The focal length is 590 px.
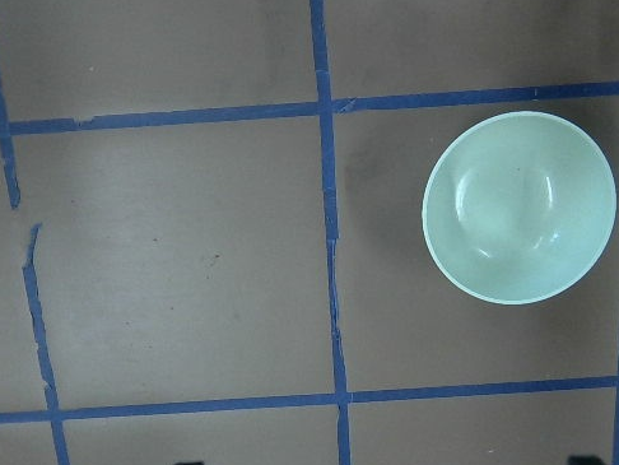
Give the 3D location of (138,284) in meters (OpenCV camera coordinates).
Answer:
(-0.138, 0.042, 0.485)

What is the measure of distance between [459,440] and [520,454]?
0.056 metres

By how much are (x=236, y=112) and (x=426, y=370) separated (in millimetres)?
259

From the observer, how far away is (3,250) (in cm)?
48.4

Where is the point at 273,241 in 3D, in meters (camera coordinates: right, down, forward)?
(-0.029, 0.007, 0.474)

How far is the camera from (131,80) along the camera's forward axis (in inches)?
17.90

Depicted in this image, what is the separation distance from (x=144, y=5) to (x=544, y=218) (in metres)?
0.337

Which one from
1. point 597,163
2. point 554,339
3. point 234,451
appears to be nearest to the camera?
point 597,163

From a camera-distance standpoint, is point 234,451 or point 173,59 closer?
point 173,59

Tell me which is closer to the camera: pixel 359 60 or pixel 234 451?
pixel 359 60

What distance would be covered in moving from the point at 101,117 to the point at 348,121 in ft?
0.613

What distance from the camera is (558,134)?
40.5 centimetres

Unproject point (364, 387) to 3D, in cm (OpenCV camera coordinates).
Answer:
(4.7, 13.2, 49.5)

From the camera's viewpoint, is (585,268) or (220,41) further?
(220,41)

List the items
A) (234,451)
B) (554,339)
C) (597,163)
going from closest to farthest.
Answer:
1. (597,163)
2. (554,339)
3. (234,451)

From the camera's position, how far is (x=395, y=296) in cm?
47.8

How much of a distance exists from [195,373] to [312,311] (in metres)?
0.113

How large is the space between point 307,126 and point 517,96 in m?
0.160

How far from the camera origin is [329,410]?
50.0cm

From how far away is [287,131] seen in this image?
17.98 inches

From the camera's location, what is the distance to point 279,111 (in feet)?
1.490

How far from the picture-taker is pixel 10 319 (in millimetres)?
495

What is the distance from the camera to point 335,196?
465 mm
